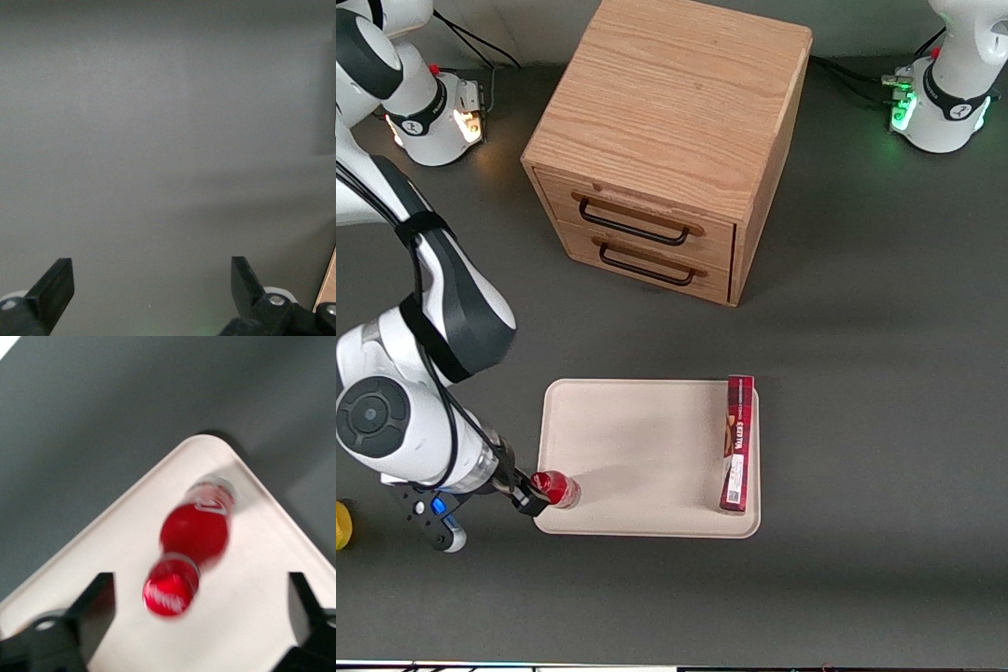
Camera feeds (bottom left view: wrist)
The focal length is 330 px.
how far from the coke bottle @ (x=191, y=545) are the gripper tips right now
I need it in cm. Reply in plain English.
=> Right now, the coke bottle @ (x=191, y=545) is 5.2 centimetres from the gripper tips.
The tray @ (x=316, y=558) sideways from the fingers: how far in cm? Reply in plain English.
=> Measured sideways from the fingers, the position of the tray @ (x=316, y=558) is 11.2 centimetres to the right.
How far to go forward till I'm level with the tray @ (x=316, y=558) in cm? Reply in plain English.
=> To be level with the tray @ (x=316, y=558), the gripper must still advance 18.2 centimetres.
